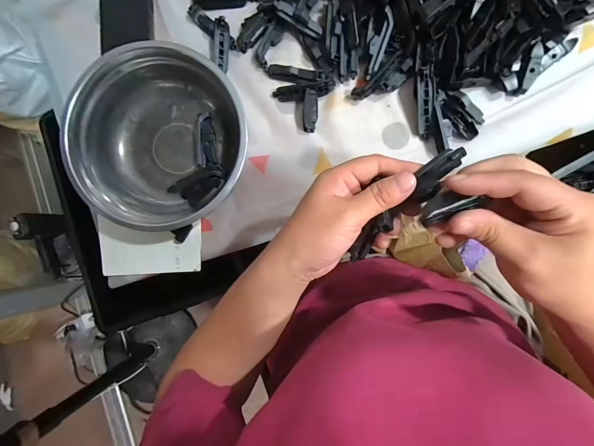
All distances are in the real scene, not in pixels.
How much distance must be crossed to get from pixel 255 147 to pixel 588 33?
0.389m

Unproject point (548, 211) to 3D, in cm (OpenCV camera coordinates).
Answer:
(14.5, -0.7, 16.2)

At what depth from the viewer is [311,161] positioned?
35.4 cm

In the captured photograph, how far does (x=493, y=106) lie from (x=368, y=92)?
0.141m

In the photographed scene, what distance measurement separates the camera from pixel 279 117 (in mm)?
366

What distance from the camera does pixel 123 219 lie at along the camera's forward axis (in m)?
0.337

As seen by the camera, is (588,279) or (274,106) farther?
(274,106)

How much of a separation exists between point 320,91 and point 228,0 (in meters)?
0.179

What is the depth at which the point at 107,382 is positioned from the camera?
30.66 inches

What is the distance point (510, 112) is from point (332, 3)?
24.0 centimetres

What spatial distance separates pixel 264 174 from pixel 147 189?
151 millimetres

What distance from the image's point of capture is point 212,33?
0.365 metres

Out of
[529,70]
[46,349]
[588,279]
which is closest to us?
[588,279]

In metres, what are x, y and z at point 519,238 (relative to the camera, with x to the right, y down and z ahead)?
(0.135, 0.009, 0.172)

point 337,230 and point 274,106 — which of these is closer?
point 337,230

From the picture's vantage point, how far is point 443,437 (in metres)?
0.160

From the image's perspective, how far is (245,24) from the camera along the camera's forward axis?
36.8 cm

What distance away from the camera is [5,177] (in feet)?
3.595

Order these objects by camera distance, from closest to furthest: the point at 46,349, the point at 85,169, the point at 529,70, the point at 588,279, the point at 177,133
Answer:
1. the point at 588,279
2. the point at 529,70
3. the point at 85,169
4. the point at 177,133
5. the point at 46,349

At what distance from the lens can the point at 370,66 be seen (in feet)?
1.080

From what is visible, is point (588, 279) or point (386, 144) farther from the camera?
point (386, 144)

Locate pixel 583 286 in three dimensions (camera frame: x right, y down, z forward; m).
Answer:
(0.169, 0.037, 0.166)

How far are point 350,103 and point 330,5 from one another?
0.377 feet
